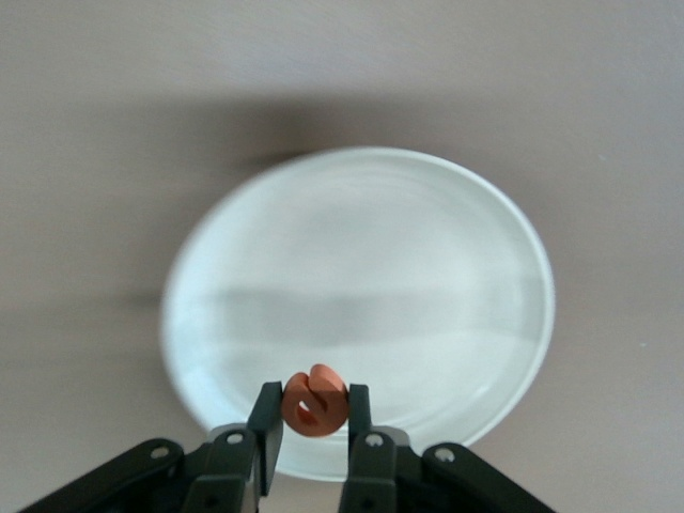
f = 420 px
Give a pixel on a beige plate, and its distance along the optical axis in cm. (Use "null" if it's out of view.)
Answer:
(428, 266), 22.0 centimeters
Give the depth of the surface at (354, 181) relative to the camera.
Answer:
19.5 centimeters
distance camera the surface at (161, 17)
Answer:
17.1 centimeters
